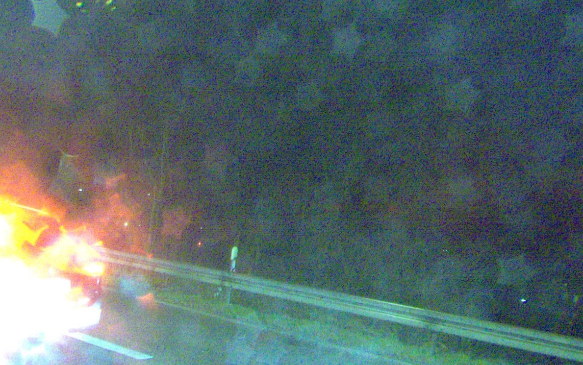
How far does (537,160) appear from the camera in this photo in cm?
2691

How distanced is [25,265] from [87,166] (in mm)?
14708

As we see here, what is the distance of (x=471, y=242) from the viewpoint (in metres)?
14.2

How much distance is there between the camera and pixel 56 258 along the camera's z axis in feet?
15.1

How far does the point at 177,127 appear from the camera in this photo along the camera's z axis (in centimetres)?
1697

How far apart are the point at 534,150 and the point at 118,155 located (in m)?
20.7

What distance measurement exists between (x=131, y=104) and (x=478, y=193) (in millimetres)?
11390

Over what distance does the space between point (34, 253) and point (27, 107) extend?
41.0 m

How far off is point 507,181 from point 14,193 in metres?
23.5

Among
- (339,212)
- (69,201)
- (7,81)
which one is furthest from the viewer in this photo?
(7,81)

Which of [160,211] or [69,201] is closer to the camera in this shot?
[160,211]

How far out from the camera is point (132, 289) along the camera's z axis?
34.4 ft

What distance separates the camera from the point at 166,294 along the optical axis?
10.2 m

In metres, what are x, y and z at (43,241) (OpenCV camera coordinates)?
(-2.80, 0.64, 5.47)

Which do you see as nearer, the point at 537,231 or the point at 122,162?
the point at 122,162

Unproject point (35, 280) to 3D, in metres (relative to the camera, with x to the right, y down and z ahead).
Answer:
(-2.35, 0.86, 4.40)

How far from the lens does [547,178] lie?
24.7 metres

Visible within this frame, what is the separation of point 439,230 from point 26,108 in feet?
104

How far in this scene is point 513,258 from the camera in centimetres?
2510

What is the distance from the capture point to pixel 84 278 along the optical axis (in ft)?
15.6

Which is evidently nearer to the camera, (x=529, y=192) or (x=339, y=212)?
(x=339, y=212)

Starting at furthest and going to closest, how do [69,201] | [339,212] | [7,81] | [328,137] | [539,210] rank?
[7,81], [539,210], [69,201], [328,137], [339,212]

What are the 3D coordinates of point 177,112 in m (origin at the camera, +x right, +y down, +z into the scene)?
(-3.49, -2.06, 15.43)
